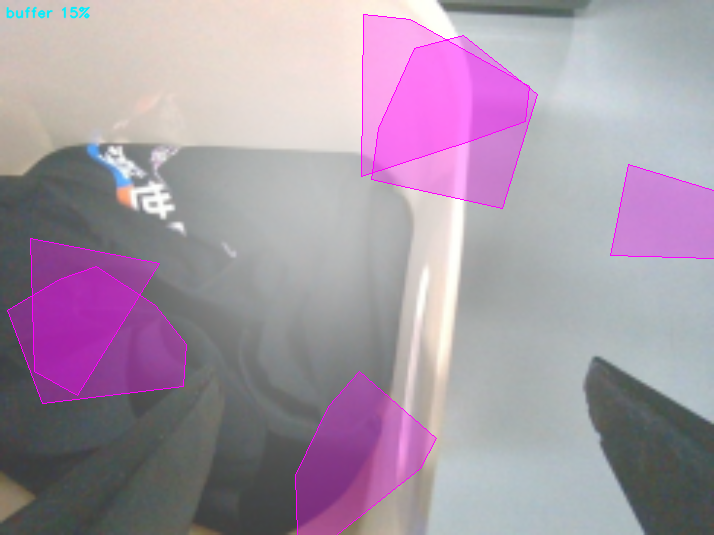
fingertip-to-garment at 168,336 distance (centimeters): 21.2
